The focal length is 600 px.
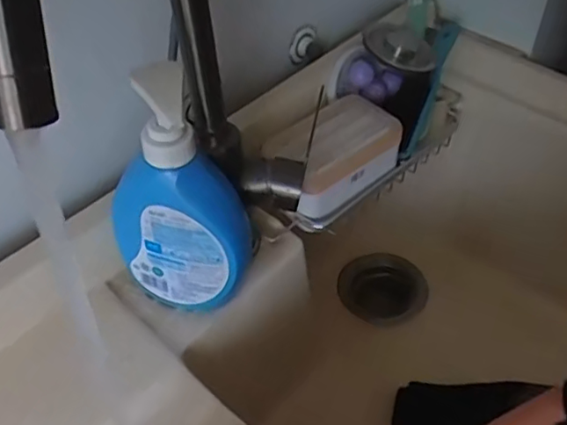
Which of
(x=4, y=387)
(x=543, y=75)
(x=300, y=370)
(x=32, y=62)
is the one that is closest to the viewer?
(x=32, y=62)

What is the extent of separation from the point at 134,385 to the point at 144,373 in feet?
0.038

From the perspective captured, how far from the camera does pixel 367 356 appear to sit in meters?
0.709

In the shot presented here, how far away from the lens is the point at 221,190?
1.397 ft

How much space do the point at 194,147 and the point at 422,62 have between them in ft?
1.046

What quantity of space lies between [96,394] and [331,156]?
0.294 m

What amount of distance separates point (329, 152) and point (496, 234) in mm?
278

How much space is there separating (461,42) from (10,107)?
0.583 meters

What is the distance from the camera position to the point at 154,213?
1.377ft

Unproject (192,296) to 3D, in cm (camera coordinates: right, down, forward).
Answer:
(-7.3, 6.7, 47.5)

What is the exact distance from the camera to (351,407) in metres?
0.715

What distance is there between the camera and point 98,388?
451mm

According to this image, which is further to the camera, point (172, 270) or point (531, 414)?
point (172, 270)

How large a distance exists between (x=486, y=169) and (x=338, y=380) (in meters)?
0.303

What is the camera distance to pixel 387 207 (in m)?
0.753

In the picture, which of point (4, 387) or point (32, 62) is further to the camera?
point (4, 387)

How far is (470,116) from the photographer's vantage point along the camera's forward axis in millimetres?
662

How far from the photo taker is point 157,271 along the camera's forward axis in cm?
46.8

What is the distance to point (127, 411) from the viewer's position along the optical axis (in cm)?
43.9

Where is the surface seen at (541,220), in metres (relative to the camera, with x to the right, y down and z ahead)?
(0.298, 0.010, 0.690)

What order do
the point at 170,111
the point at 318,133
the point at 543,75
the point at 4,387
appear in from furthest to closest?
1. the point at 543,75
2. the point at 318,133
3. the point at 4,387
4. the point at 170,111

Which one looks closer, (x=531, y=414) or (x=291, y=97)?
(x=531, y=414)

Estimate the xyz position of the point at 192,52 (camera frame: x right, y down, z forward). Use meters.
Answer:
(-0.059, -0.104, 0.386)
